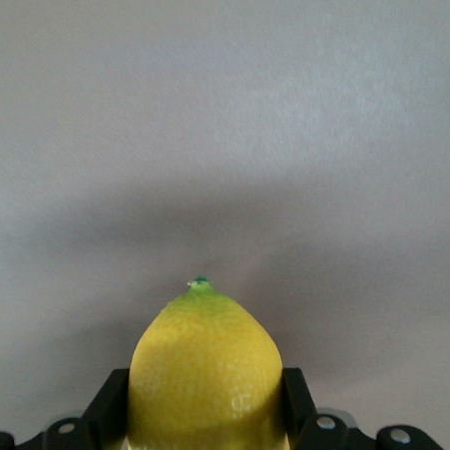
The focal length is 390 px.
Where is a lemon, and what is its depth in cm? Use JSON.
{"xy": [204, 383], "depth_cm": 11.8}
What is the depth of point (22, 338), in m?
0.211
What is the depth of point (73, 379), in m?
0.215
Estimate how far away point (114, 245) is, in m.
0.197
